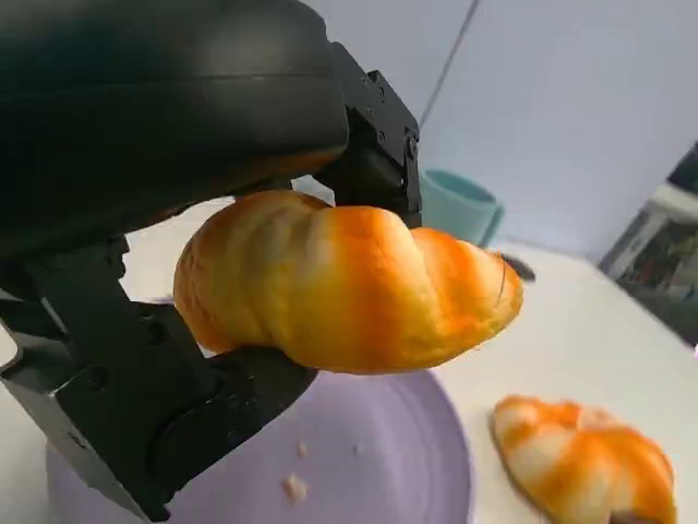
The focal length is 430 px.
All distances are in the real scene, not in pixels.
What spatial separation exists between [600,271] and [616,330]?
0.212 meters

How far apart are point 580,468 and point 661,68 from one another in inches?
19.38

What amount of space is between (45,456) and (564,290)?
1.909 ft

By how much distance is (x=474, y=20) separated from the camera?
43.1 centimetres

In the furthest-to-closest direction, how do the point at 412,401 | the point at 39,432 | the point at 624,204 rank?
the point at 624,204 > the point at 412,401 > the point at 39,432

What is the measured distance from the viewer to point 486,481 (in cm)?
26.5

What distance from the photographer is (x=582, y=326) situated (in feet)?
1.677

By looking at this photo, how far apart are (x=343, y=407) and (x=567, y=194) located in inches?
19.50

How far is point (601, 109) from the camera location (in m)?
0.529

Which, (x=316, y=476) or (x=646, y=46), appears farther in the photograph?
(x=646, y=46)

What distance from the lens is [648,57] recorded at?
1.601 ft

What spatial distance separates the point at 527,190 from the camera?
0.591 metres

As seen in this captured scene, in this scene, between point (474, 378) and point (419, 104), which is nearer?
point (474, 378)

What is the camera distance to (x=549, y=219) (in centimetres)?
63.3

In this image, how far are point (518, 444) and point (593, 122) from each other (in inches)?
17.62

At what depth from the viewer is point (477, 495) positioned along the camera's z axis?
25.4 centimetres

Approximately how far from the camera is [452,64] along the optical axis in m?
0.457

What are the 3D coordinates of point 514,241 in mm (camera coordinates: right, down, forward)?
(240, -33, 647)

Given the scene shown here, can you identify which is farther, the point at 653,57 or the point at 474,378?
the point at 653,57

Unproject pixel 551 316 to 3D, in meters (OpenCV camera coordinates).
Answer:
(0.230, 0.062, 0.502)

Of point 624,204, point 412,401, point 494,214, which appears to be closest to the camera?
point 412,401

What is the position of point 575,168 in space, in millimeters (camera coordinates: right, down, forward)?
(300, -130, 582)

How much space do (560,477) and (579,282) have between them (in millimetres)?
457
